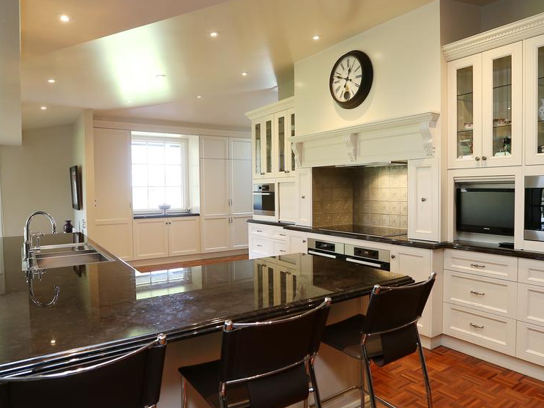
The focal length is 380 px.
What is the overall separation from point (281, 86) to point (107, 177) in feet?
10.9

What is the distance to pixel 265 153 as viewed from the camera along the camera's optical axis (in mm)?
5009

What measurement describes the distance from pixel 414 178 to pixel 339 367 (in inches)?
70.6

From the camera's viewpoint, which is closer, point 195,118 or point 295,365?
point 295,365

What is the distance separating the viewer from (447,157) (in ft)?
10.00

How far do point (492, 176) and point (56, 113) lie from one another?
5699mm

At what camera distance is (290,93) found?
4.82m

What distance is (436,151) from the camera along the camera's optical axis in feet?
9.86

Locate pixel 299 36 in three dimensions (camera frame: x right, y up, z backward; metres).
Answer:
(0.24, 1.51, -3.40)

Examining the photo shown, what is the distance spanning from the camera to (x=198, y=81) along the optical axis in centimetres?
429

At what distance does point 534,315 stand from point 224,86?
3.88 m

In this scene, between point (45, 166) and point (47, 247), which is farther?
point (45, 166)

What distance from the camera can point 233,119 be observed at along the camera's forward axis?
694cm

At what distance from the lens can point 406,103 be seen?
3.18 meters

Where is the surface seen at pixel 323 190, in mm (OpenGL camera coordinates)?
(564, 157, -4227)

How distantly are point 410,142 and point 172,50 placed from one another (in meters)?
2.17

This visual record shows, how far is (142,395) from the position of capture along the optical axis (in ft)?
3.22

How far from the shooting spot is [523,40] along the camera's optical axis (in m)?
2.63

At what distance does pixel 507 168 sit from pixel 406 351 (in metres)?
1.75

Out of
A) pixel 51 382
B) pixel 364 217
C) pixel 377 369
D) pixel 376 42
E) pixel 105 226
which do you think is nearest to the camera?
pixel 51 382

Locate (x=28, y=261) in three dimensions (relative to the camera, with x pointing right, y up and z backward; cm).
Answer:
(-146, -34, -216)

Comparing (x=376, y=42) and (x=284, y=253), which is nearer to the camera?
(x=376, y=42)

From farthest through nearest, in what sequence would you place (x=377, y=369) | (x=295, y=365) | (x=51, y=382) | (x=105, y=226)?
1. (x=105, y=226)
2. (x=377, y=369)
3. (x=295, y=365)
4. (x=51, y=382)
